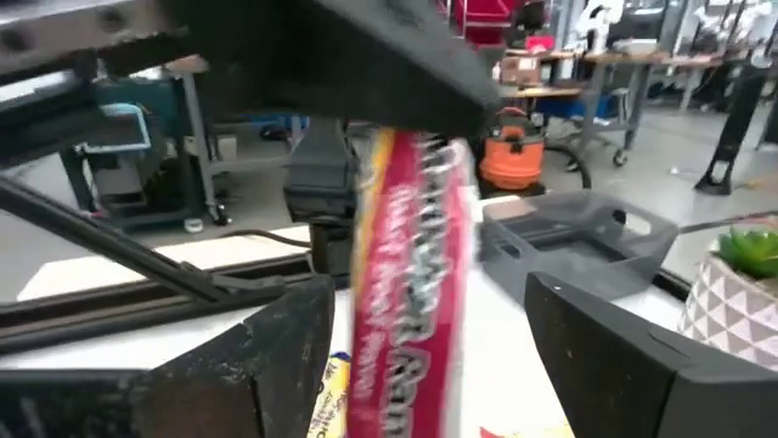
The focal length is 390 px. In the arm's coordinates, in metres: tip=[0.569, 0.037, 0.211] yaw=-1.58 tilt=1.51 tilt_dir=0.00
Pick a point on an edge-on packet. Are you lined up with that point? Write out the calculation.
Edge-on packet: at (407, 280)
Spot straight below the gripper: (428, 287)
Gap right in the image ≈ -0.006 m
Gap up in the image ≈ -0.009 m
Image right, in the arm's axes = (cos(yaw), sin(yaw)) = (cos(-1.58), sin(-1.58)) = (-0.009, -1.000)
Image up, in the arm's axes = (-sin(yaw), cos(yaw)) = (1.000, -0.009)
Move = gap right * image right + gap up * image up = -0.006 * (-0.009, -1.000) + (-0.009) * (1.000, -0.009) = (-0.009, 0.006) m
Target = tip + move = (0.569, 0.037) + (-0.009, 0.006) = (0.560, 0.043) m
Distance to move = sqrt((-0.009)^2 + 0.006^2) = 0.011 m
Lined up (within 0.02 m)? 0.011 < 0.02, so yes
